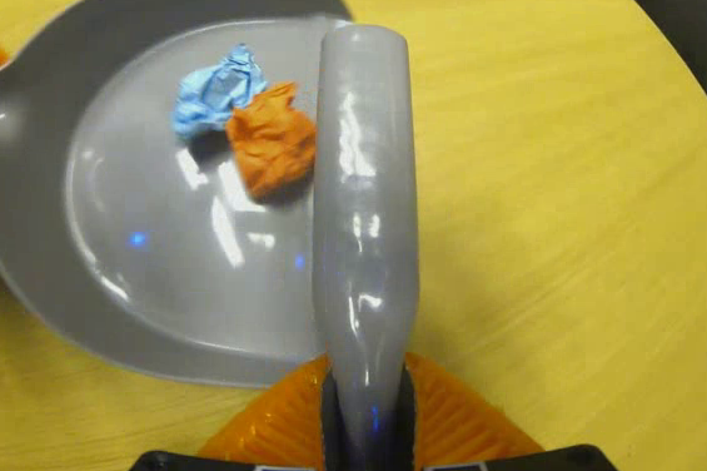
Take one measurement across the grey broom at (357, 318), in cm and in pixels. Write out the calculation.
True size ~ 2.9 cm
Endpoints: (315, 318), (414, 318)
Apparent size = 414 - 315 = 99 px
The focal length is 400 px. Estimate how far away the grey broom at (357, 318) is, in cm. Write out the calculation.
Distance from the camera = focal length * true size / apparent size = 400 * 2.9 / 99 = 11.7 cm
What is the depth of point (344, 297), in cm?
10.8
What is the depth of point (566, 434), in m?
0.178
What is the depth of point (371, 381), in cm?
10.1
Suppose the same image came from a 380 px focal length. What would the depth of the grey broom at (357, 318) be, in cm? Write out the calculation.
Distance from the camera = focal length * true size / apparent size = 380 * 2.9 / 99 = 11.1 cm
